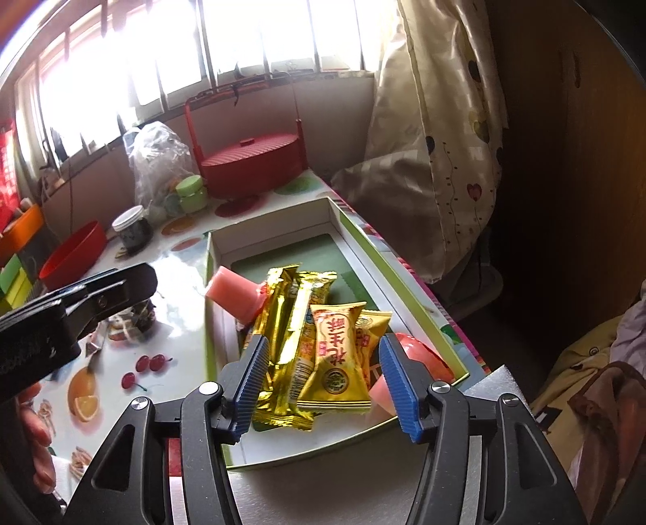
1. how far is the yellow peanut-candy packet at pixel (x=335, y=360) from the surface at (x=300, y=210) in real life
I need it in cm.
approx. 20.2 cm
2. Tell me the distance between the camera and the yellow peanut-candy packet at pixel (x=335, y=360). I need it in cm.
approx. 13.3 cm
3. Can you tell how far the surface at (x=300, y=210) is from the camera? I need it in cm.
approx. 28.8 cm
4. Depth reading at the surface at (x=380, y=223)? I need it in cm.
approx. 60.1 cm
